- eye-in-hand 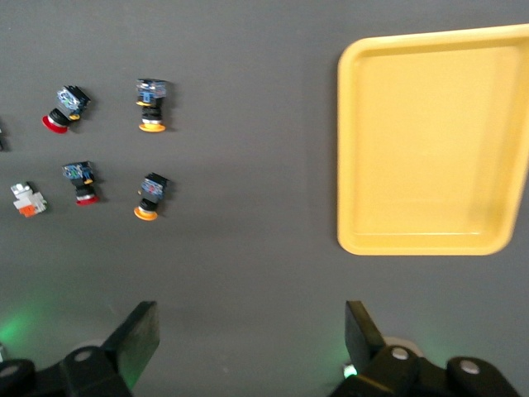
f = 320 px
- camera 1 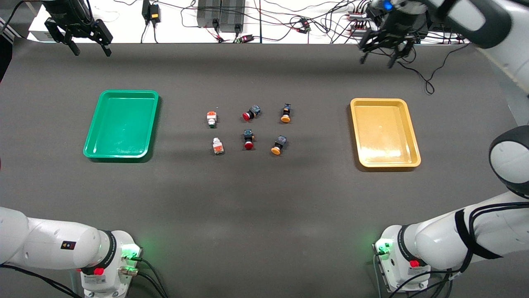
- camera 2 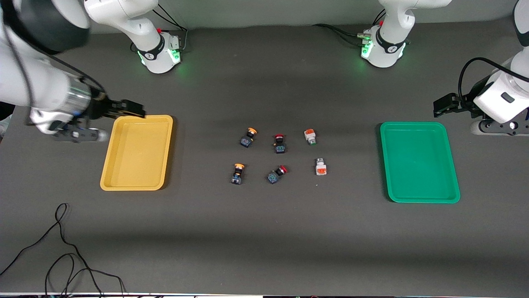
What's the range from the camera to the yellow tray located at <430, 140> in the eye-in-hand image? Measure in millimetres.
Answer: 477
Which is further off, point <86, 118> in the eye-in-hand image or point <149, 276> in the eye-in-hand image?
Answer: point <149, 276> in the eye-in-hand image
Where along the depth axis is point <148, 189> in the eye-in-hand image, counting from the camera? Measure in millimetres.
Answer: 547
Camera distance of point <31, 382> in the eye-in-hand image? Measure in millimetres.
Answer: 97
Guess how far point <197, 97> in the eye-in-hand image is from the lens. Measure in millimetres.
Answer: 502
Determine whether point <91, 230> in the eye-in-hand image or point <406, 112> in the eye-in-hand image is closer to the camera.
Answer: point <406, 112> in the eye-in-hand image
